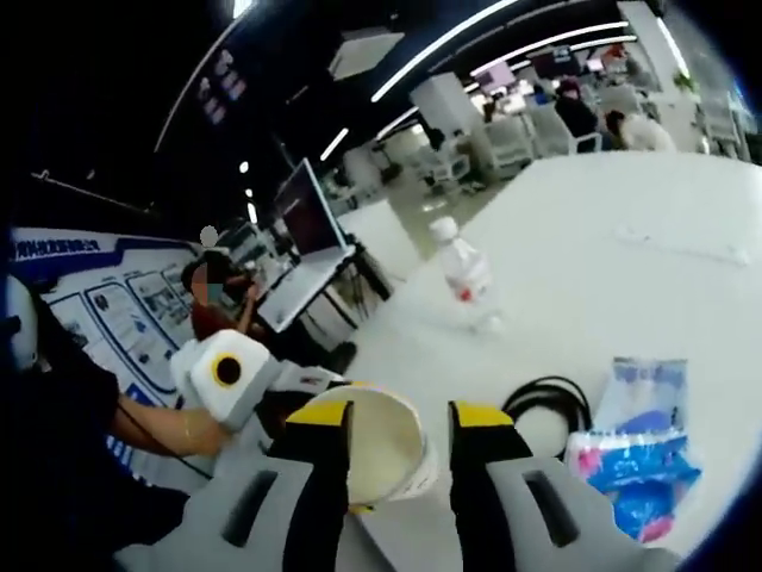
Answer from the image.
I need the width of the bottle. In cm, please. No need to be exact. 6 cm or so.
